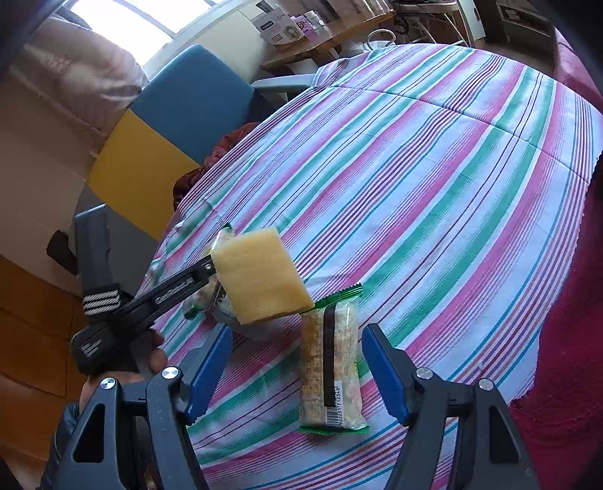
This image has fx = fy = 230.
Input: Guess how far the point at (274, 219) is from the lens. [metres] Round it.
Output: about 0.29 metres
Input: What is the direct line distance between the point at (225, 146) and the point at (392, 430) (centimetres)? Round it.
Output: about 71 centimetres
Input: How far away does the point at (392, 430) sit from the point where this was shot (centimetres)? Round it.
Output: about 12 centimetres
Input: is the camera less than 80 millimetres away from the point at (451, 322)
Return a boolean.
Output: false
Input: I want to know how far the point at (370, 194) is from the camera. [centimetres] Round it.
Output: about 22 centimetres
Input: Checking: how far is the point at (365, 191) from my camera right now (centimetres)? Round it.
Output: about 22 centimetres
